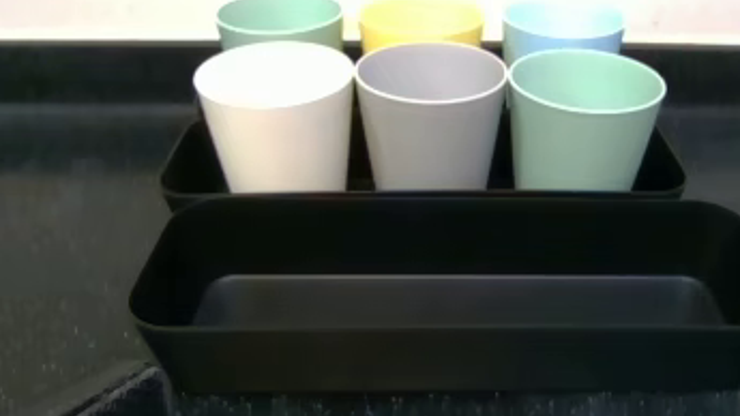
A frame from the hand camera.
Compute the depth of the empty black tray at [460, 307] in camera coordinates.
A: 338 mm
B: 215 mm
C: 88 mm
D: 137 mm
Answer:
A: 338 mm
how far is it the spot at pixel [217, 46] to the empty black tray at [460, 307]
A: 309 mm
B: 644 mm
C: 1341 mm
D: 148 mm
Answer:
A: 309 mm
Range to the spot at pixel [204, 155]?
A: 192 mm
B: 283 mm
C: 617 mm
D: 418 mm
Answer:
D: 418 mm
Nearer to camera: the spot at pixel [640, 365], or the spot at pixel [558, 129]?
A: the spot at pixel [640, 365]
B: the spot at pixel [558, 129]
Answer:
A: the spot at pixel [640, 365]
